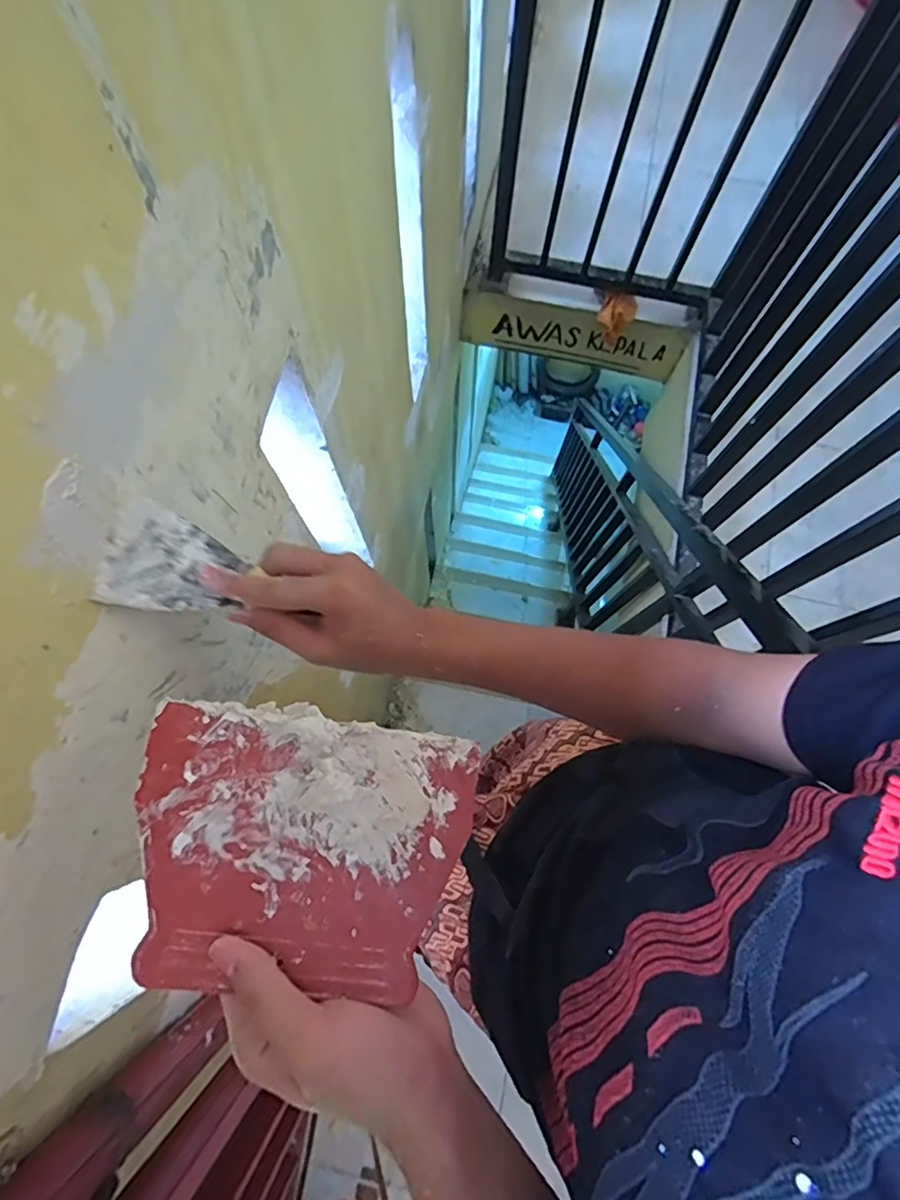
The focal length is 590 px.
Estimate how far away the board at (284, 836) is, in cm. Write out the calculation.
Opposite edges: (134, 805), (475, 805)
Real size ≈ 17.4 cm
Size in pixels = 475 − 134 = 341 px
Distance from the camera = focal length × real size / size in pixels = 590 × 17.4 / 341 = 30.1 cm
